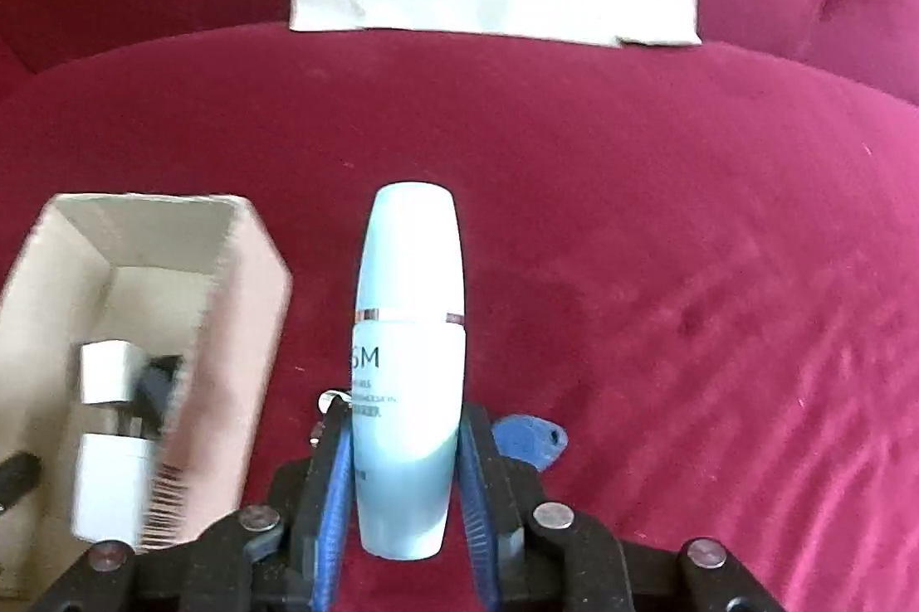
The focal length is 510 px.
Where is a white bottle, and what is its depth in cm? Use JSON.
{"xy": [408, 343], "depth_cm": 10.5}
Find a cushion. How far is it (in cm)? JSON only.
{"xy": [758, 279], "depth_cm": 21.9}
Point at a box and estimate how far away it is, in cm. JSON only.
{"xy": [191, 279], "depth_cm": 25.2}
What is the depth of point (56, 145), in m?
0.339
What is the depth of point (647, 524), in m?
0.181
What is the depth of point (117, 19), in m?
0.390
